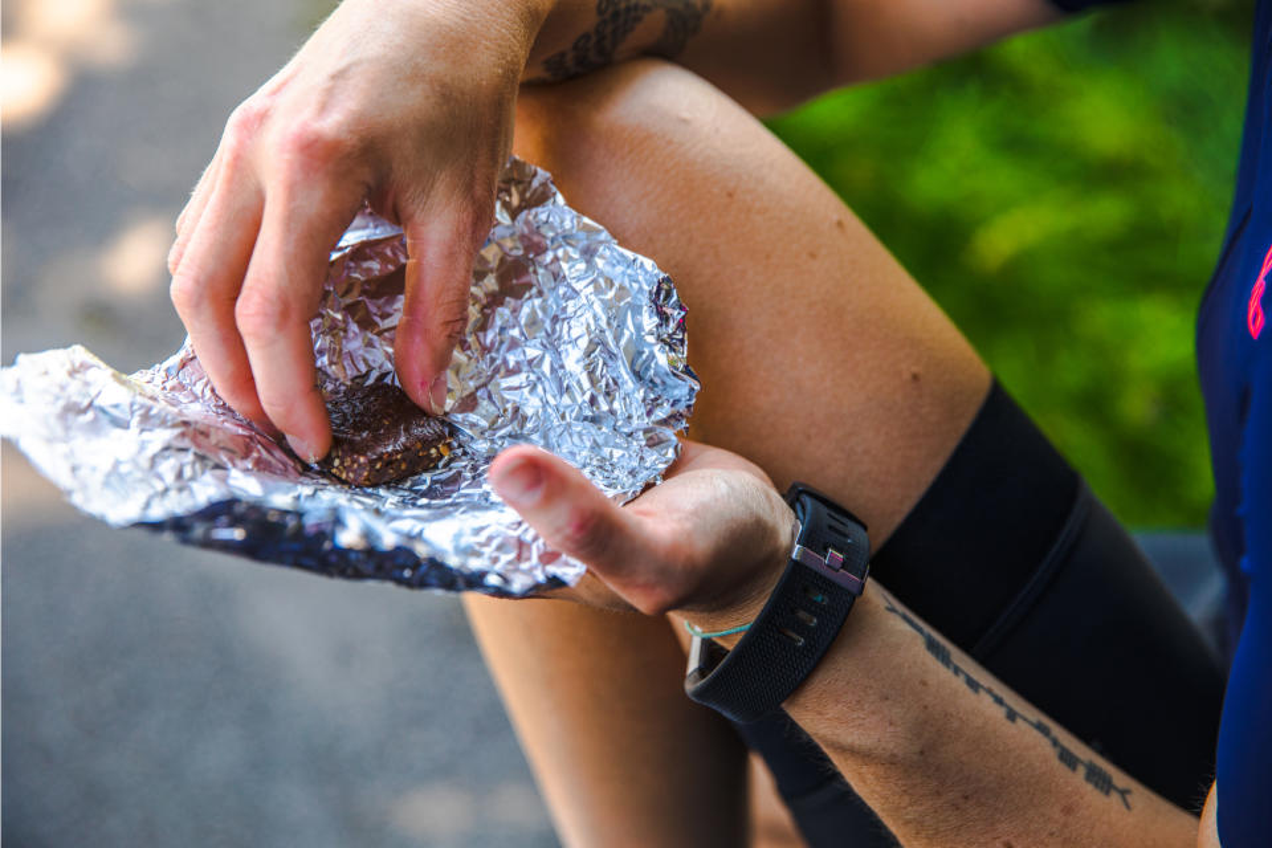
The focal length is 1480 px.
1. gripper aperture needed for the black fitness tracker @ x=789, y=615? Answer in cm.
Approx. 2.2 cm
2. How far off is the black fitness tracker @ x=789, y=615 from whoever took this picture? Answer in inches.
Approx. 17.0 in
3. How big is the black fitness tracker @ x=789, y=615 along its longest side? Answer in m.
Approx. 0.070 m
